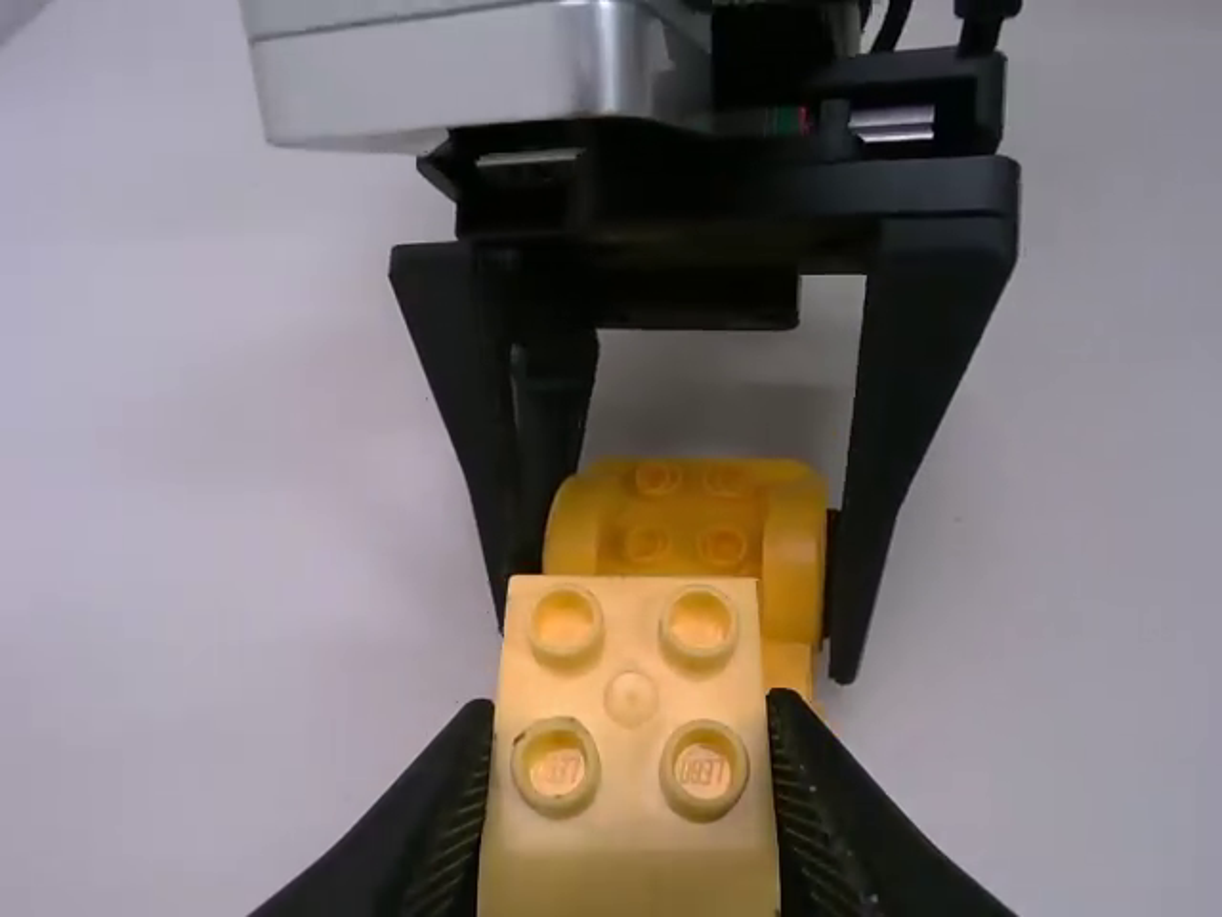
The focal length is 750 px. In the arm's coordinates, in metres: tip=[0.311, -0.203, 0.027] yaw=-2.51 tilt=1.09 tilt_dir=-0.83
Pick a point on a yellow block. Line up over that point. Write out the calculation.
Yellow block: pixel (631, 860)
Going straight down, the gripper lands at: (631, 736)
Gap right in the image ~ 0.002 m
Gap up in the image ~ -0.015 m
Image right, in the arm's axes = (cos(yaw), sin(yaw)) = (cos(-2.51), sin(-2.51)) = (-0.807, -0.590)
Image up, in the arm's axes = (-sin(yaw), cos(yaw)) = (0.590, -0.807)
Move = gap right * image right + gap up * image up = 0.002 * (-0.807, -0.590) + (-0.015) * (0.590, -0.807) = (-0.010, 0.011) m
Goal = tip + move = (0.311, -0.203) + (-0.010, 0.011) = (0.301, -0.192) m
Distance to move = sqrt((-0.010)**2 + 0.011**2) = 0.015 m
Lined up already (within 0.02 m)? 0.015 < 0.02, so yes
